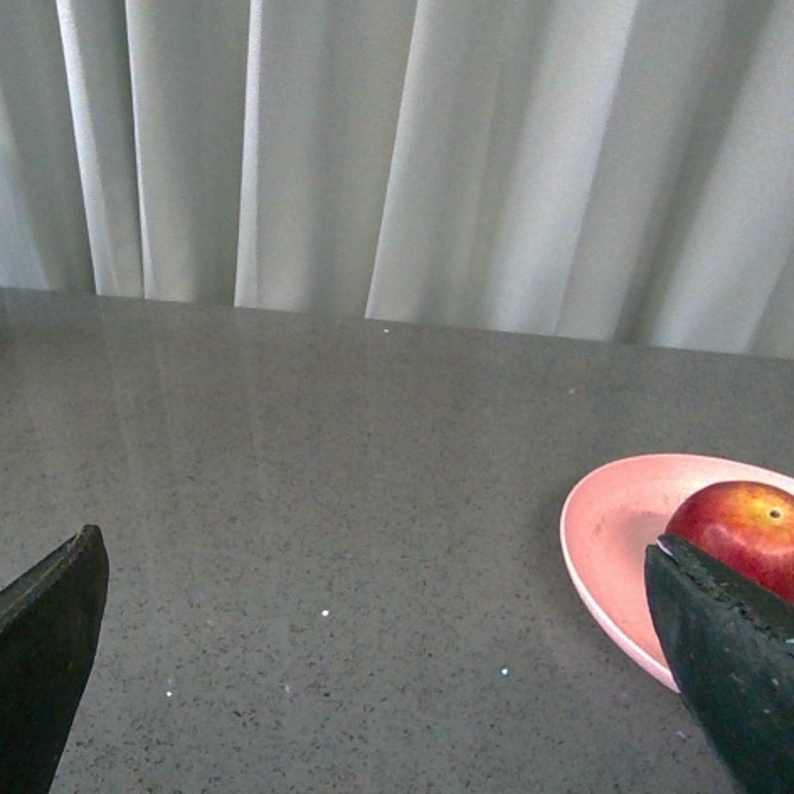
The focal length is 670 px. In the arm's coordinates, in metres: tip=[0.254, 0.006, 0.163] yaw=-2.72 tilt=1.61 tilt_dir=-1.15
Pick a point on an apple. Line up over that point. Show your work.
Apple: at (752, 525)
Spot straight below the gripper: below the picture
Gap right in the picture ≈ 0.239 m
Gap up in the picture ≈ 0.210 m
Picture right, in the arm's axes = (cos(yaw), sin(yaw)) = (cos(-2.72), sin(-2.72)) = (-0.912, -0.409)
Picture up, in the arm's axes = (-sin(yaw), cos(yaw)) = (0.409, -0.912)
Move = gap right · picture right + gap up · picture up = 0.239 · (-0.912, -0.409) + 0.210 · (0.409, -0.912) = (-0.132, -0.289) m
New position = tip + move = (0.254, 0.006) + (-0.132, -0.289) = (0.122, -0.283) m
Distance to move = √((-0.132)² + (-0.289)²) = 0.318 m
Lined up before the move (within 0.02 m)? 0.318 ≥ 0.02, so no
